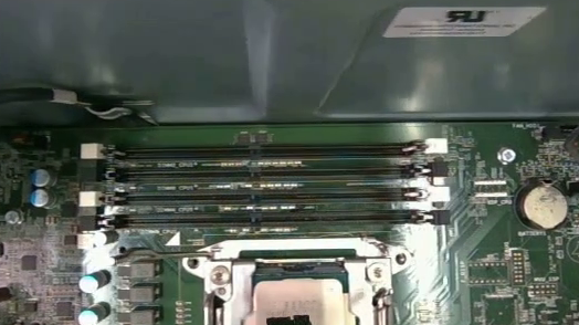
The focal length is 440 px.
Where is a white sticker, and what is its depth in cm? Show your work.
Location: (412, 21)
Endpoints: (391, 22), (530, 20)
Span in the image = √((530 − 391)² + (22 − 20)²) = 139 px
True span ≈ 3.0 cm
Depth = focal length × true span ÷ span in the image = 440 × 3.0 ÷ 139 = 9.5 cm
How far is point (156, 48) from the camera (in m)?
0.116
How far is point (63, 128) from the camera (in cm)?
20.3
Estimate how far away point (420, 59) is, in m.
0.121
